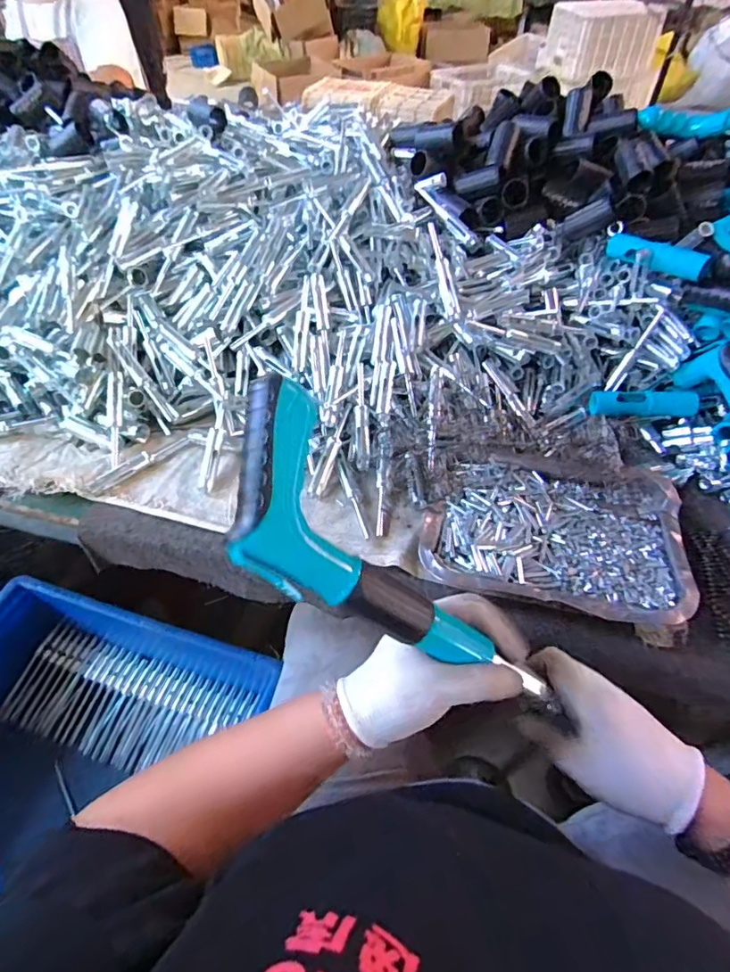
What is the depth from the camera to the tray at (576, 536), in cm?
51.9
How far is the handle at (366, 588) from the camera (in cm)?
31.7
